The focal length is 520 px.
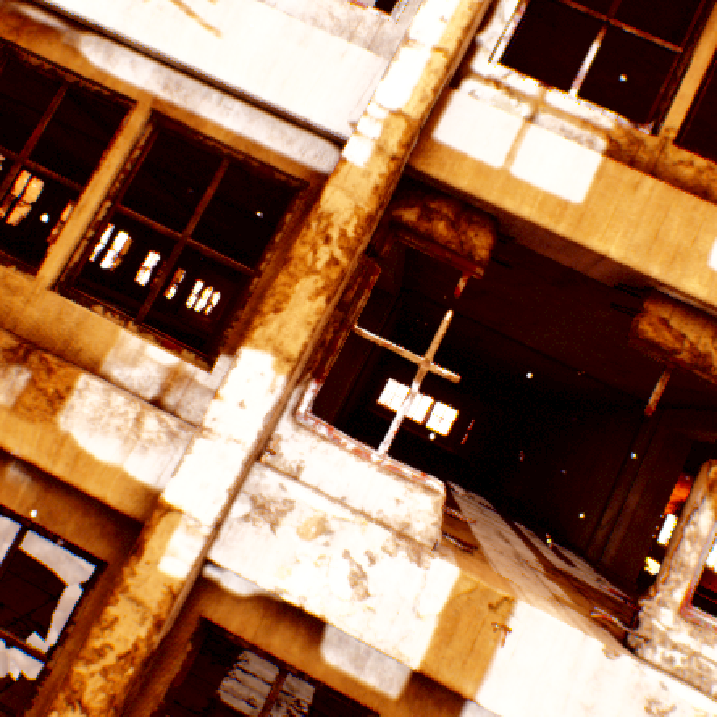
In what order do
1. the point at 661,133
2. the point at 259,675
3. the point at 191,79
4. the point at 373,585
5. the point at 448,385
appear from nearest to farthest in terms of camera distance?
1. the point at 373,585
2. the point at 661,133
3. the point at 191,79
4. the point at 259,675
5. the point at 448,385

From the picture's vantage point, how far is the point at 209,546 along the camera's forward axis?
3.49 metres

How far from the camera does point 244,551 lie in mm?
3492

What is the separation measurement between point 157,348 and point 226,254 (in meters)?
13.3

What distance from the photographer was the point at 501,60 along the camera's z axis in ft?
12.7

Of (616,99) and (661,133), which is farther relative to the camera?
(616,99)

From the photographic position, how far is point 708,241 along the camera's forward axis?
136 inches

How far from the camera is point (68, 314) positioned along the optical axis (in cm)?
382

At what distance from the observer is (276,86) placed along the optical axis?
3.73m

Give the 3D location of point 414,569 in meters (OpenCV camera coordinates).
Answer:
(0.37, 1.36, 3.42)

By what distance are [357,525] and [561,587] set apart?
257 centimetres

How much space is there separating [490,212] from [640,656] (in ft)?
10.3

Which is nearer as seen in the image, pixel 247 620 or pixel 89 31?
pixel 247 620

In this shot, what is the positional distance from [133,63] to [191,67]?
530 millimetres

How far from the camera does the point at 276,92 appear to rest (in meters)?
3.73

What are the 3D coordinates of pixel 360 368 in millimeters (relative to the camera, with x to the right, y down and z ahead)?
(61, 155, 8764)

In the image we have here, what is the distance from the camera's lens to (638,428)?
28.0ft

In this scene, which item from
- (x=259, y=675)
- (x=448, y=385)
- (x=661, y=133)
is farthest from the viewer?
(x=448, y=385)

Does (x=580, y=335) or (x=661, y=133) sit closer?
(x=661, y=133)

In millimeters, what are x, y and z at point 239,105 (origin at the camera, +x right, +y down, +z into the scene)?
(-893, -1926, 3867)

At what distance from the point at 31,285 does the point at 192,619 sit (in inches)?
104

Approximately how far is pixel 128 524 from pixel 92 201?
235 centimetres

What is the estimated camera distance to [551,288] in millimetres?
5351
